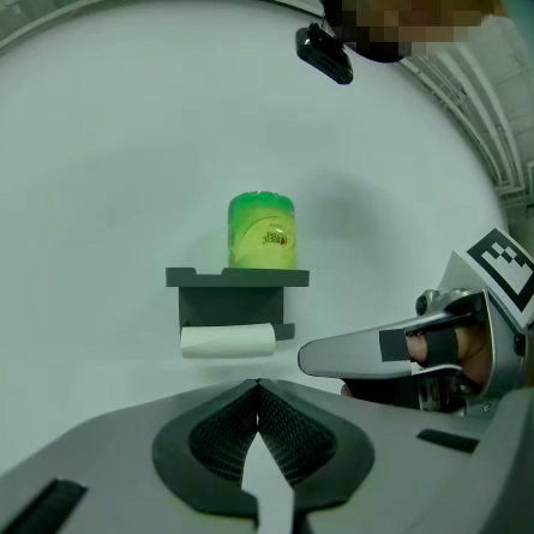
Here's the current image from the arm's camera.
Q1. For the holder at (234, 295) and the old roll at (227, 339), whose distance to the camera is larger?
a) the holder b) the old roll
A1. a) the holder

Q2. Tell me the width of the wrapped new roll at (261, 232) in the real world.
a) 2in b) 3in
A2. b) 3in

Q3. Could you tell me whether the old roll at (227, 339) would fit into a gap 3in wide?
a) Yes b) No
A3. a) Yes

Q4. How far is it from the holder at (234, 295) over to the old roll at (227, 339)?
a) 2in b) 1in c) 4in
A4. c) 4in

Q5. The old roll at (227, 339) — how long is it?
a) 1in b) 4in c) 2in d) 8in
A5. b) 4in

